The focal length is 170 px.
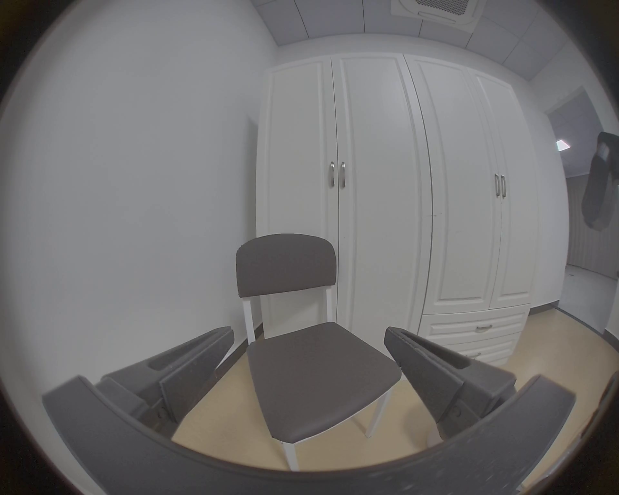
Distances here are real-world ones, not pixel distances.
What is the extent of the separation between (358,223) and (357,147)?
329mm

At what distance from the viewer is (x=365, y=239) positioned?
2.214 feet

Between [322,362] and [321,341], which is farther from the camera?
[321,341]

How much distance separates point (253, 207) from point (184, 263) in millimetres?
636

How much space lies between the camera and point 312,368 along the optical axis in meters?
0.413

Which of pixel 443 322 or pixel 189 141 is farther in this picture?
pixel 443 322

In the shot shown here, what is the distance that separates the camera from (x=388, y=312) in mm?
683

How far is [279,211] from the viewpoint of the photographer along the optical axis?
75.8 cm

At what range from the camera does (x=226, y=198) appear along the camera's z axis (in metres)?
0.863

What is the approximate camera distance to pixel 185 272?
0.621 m

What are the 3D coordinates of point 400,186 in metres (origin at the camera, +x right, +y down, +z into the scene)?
(0.378, -0.254, 0.608)

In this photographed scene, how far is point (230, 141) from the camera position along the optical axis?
84.0 cm

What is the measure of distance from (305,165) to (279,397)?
823mm

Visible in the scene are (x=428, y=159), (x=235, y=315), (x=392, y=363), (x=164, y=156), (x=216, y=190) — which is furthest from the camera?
(x=235, y=315)

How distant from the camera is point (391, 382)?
0.338 metres

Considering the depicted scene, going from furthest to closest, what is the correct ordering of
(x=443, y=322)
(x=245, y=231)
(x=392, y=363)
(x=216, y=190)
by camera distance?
(x=245, y=231), (x=216, y=190), (x=443, y=322), (x=392, y=363)

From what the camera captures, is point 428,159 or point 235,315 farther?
point 235,315

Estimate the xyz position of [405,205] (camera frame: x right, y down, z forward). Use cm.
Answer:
(39.9, -17.6, 61.4)

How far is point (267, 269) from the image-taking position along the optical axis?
54.9 centimetres

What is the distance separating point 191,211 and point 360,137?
2.655 feet

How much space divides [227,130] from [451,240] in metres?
1.284

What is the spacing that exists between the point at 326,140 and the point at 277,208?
1.242ft

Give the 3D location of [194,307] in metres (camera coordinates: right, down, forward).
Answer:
(-0.527, 0.273, 0.656)
